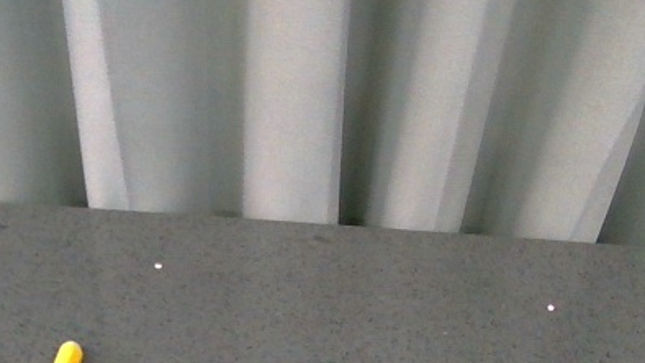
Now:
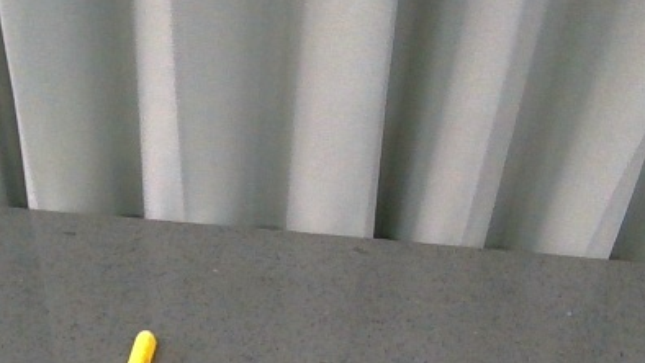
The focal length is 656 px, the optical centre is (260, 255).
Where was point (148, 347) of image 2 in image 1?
[71, 360]
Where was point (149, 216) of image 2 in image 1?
[92, 205]
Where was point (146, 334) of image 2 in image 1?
[71, 345]
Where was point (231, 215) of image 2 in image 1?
[181, 201]
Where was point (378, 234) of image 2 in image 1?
[344, 220]
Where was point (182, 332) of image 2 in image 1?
[114, 341]
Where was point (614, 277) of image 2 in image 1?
[602, 263]
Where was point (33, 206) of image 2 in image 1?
out of view
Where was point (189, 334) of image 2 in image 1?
[122, 342]
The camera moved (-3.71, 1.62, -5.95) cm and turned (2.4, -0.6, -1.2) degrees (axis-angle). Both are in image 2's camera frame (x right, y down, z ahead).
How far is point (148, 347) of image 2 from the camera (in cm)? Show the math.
Match in image 1: (71, 360)
Lens distortion: small
Corrected for the turn = (71, 360) rotated by (-2.4, 0.6, 1.2) degrees = (75, 384)
Shift in x = 75 - 148 = -73 px
Pixels from centre = 75 - 260 = -185 px
Depth = (focal length · move right - pixels from centre · move ahead) / shift = (656 · (-3.71) - (-185) · (-5.95)) / (-73) = (-2433.76 - 1100.75) / (-73) = -3534.51 / (-73) = 48.4 cm
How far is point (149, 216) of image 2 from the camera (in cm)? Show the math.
Match in image 1: (92, 205)
Lens distortion: small
Corrected for the turn = (92, 205) rotated by (-2.4, 0.6, 1.2) degrees = (100, 229)
Shift in x = 100 - 149 = -49 px
Pixels from centre = 100 - 260 = -160 px
Depth = (focal length · move right - pixels from centre · move ahead) / shift = (656 · (-3.71) - (-160) · (-5.95)) / (-49) = (-2433.76 - 952) / (-49) = -3385.76 / (-49) = 69.1 cm
